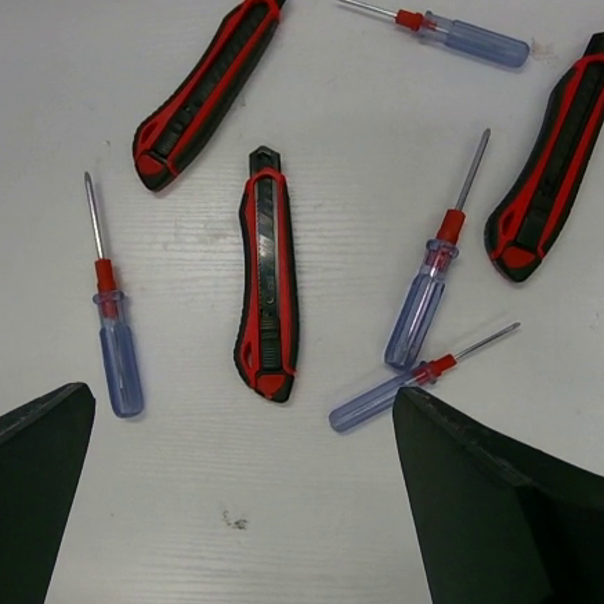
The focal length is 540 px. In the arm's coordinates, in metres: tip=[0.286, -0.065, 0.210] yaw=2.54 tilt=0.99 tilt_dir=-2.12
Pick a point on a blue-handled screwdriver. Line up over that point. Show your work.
Blue-handled screwdriver: at (118, 343)
Where the gripper would land: (278, 394)
Offset right in the image ≈ -0.102 m
Offset up in the image ≈ 0.032 m
Image right, in the arm's axes = (cos(yaw), sin(yaw)) = (cos(2.54), sin(2.54)) = (-0.824, 0.566)
Image up, in the arm's axes = (-sin(yaw), cos(yaw)) = (-0.566, -0.824)
Move = offset right * image right + offset up * image up = -0.102 * (-0.824, 0.566) + 0.032 * (-0.566, -0.824) = (0.066, -0.084) m
Target = tip + move = (0.286, -0.065) + (0.066, -0.084) = (0.352, -0.149) m
Length of the move = sqrt(0.066^2 + (-0.084)^2) = 0.107 m
Lined up before the move (within 0.02 m)? 0.107 >= 0.02, so no
